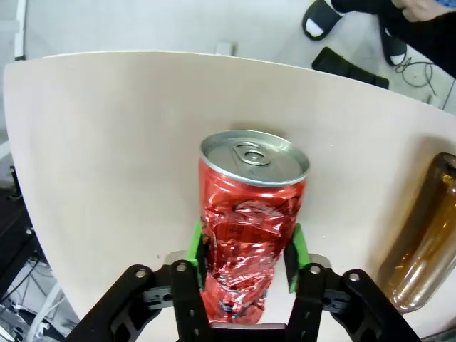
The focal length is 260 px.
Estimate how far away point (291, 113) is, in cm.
12.3
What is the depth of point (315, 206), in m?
0.151
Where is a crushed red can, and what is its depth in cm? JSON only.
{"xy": [252, 213], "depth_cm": 10.6}
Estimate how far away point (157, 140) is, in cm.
13.6
